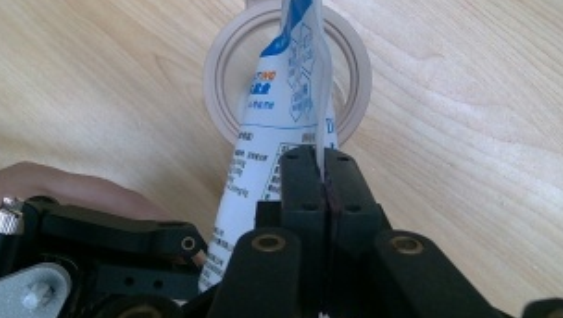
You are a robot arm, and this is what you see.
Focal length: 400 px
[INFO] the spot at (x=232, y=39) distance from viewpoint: 7.6 inches
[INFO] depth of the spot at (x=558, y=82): 10.7 inches
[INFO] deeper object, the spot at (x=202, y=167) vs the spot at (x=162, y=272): the spot at (x=202, y=167)
